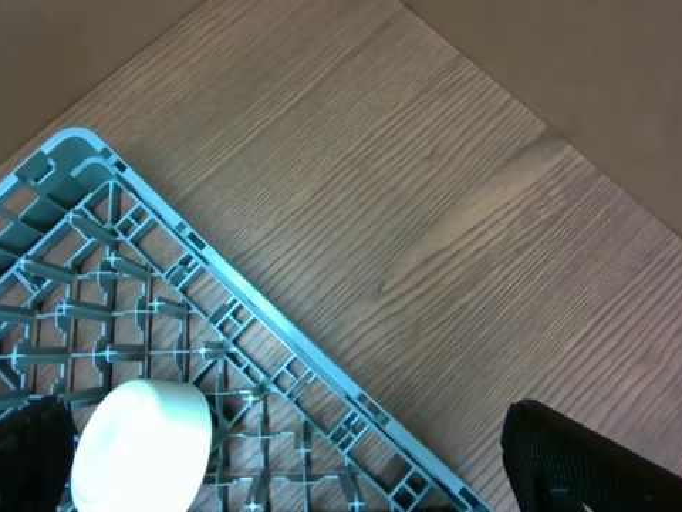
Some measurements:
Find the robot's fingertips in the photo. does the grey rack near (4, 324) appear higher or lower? The grey rack near (4, 324) is higher in the photo.
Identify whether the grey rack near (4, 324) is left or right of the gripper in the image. Going by the photo, left.
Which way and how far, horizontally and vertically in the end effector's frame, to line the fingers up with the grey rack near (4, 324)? It's 27.4cm to the left and 17.4cm down in the gripper's frame.
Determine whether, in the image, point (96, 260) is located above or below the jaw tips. Point (96, 260) appears above the jaw tips in the image.
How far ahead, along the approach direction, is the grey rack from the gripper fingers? Approx. 29.9cm.
